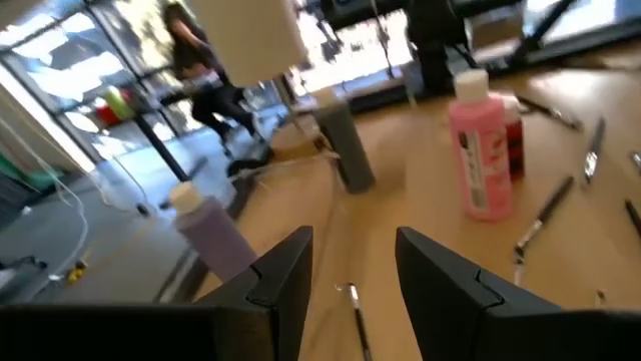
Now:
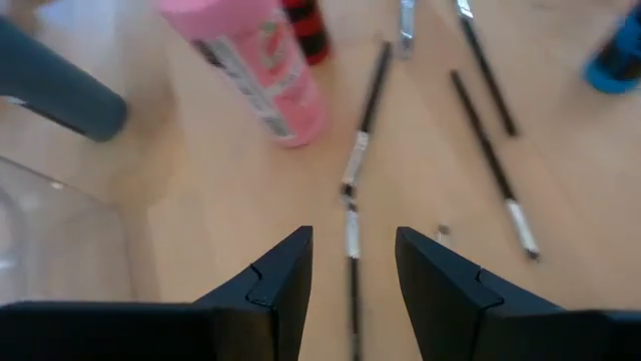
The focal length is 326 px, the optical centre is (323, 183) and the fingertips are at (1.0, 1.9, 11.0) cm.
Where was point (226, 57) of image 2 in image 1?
[471, 142]
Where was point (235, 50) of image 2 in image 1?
[478, 138]
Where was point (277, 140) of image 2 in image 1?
[472, 212]
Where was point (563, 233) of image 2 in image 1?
out of view
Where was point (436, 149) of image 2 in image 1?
[601, 245]
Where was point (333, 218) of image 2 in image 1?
[503, 266]
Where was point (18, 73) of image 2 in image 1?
[346, 142]
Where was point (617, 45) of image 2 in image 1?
out of view
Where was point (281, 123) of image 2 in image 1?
[482, 196]
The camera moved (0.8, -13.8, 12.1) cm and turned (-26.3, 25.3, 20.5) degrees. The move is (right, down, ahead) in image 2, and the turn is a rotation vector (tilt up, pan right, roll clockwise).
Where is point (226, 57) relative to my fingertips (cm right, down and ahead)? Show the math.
In image 1: (471, 142)
Lens distortion: small
With the camera's turn undone = (471, 142) rotated by (26.3, -25.3, -20.5) degrees = (277, -52)
Parallax in y = -52 − 57 = -109 px
Pixels from centre = -52 − 183 = -235 px
Depth = (focal length × move down − pixels from centre × move ahead) / parallax = (326 × (-13.8) − (-235) × 12.1) / (-109) = (-4498.8 − (-2843.5)) / (-109) = -1655.3 / (-109) = 15.2 cm
Right of the camera = (x − centre x) × depth / focal length = (226 − 323) × 15.2 / 326 = -4.5 cm
Down from the camera = (y − centre y) × depth / focal length = (57 − 183) × 15.2 / 326 = -5.9 cm
From the fingertips = (right, down, depth) − fingertips = (-4.5, -5.9, 15.2) − (1.0, 1.9, 11.0) = (-5.5, -7.8, 4.2) cm
Would closing now pinch that exact spot? no
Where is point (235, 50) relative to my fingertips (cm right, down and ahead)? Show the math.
In image 1: (478, 138)
Lens distortion: small
With the camera's turn undone = (478, 138) rotated by (26.3, -25.3, -20.5) degrees = (282, -58)
Parallax in y = -58 − 50 = -108 px
Pixels from centre = -58 − 183 = -241 px
Depth = (focal length × move down − pixels from centre × move ahead) / parallax = (326 × (-13.8) − (-241) × 12.1) / (-108) = (-4498.8 − (-2916.1)) / (-108) = -1582.7 / (-108) = 14.7 cm
Right of the camera = (x − centre x) × depth / focal length = (235 − 323) × 14.7 / 326 = -4.0 cm
Down from the camera = (y − centre y) × depth / focal length = (50 − 183) × 14.7 / 326 = -6.0 cm
From the fingertips = (right, down, depth) − fingertips = (-4.0, -6.0, 14.7) − (1.0, 1.9, 11.0) = (-5.0, -7.9, 3.7) cm
Would closing now pinch that exact spot? no
